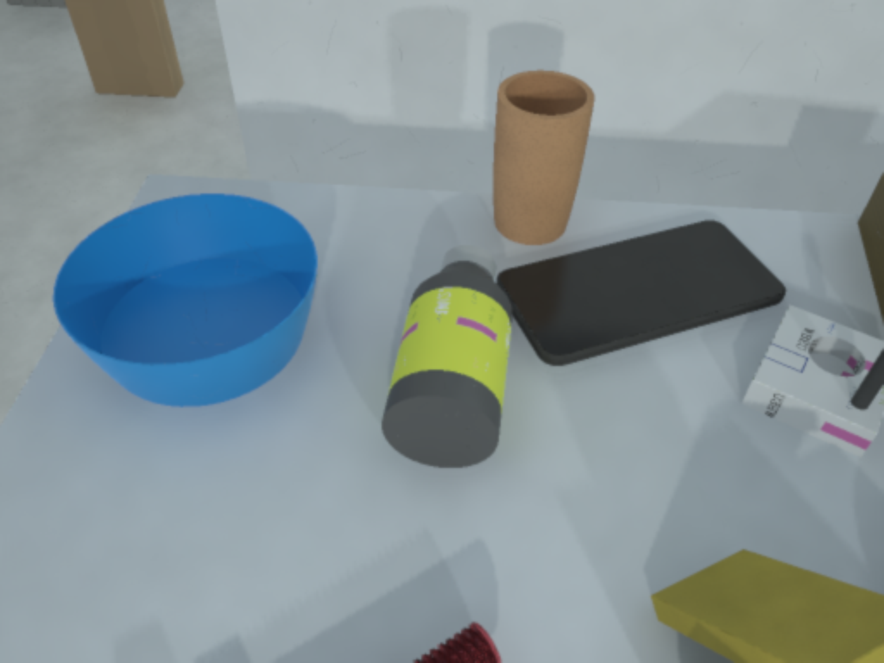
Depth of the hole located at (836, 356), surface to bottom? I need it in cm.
1.3

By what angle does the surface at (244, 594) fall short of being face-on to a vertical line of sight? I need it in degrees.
0

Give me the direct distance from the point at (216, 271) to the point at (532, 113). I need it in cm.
21.0

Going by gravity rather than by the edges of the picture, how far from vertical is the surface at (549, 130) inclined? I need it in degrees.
0

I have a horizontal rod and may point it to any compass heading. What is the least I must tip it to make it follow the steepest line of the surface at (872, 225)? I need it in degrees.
90

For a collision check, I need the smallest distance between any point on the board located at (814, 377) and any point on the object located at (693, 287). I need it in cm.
1.5

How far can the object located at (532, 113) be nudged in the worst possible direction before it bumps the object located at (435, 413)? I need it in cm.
5.5

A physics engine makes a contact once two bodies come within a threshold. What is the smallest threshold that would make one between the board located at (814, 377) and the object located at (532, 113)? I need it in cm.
13.6

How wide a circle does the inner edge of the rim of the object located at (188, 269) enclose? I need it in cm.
12.8

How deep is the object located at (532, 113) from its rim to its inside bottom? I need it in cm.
8.7

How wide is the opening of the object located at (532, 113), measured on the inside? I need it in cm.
4.6

